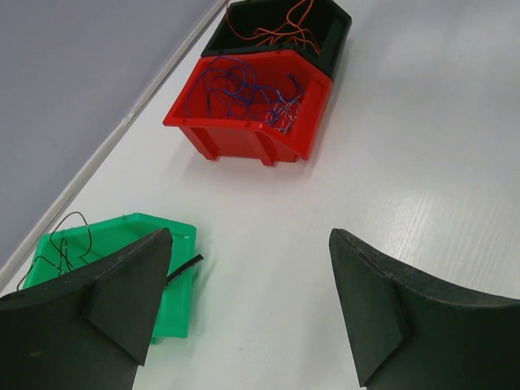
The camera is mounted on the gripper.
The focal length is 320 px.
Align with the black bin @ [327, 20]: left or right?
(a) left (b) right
(b)
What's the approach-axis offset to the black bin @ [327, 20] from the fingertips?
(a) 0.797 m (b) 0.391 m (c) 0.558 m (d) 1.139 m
(b)
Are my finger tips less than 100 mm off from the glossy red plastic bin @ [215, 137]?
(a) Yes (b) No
(b)
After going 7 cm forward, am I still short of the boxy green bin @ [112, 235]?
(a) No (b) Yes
(b)
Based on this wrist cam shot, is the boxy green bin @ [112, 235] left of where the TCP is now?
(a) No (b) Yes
(b)
